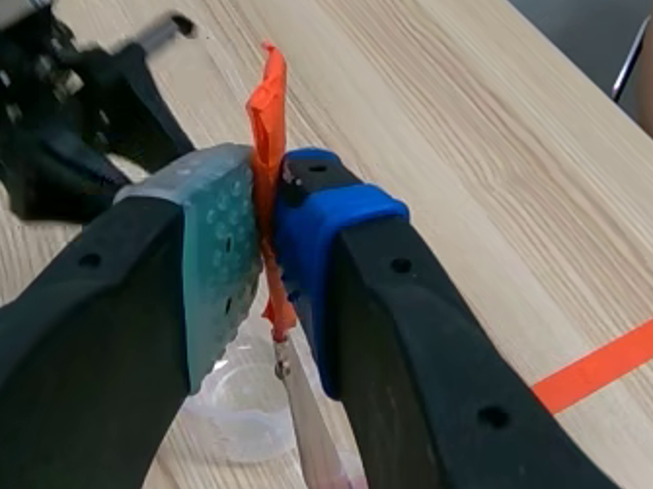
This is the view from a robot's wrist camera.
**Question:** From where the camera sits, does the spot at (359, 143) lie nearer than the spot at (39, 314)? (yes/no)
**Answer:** no

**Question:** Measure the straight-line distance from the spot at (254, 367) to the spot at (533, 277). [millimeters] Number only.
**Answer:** 188

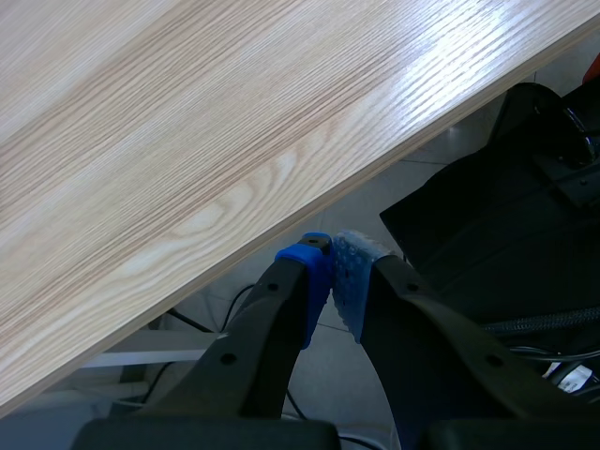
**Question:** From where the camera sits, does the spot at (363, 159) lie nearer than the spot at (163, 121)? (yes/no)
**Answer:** yes

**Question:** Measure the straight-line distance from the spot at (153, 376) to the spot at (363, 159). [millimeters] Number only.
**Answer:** 1038

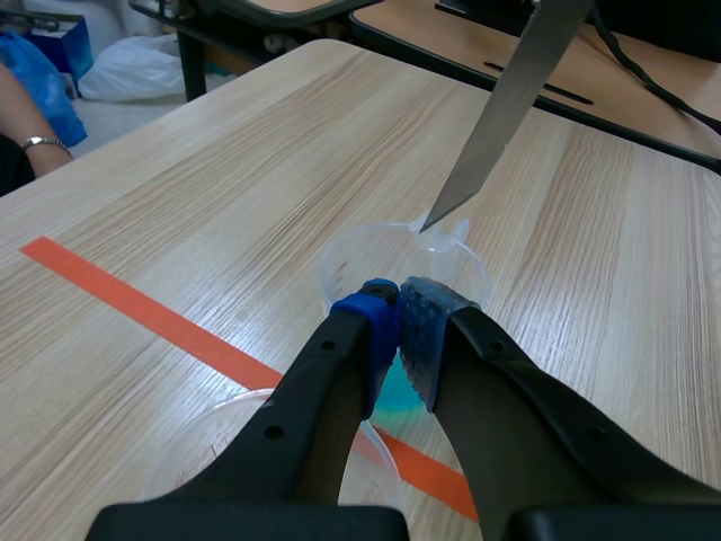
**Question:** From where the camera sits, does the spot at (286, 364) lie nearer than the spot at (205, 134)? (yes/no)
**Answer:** yes

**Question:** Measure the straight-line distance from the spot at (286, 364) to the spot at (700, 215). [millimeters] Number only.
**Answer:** 489

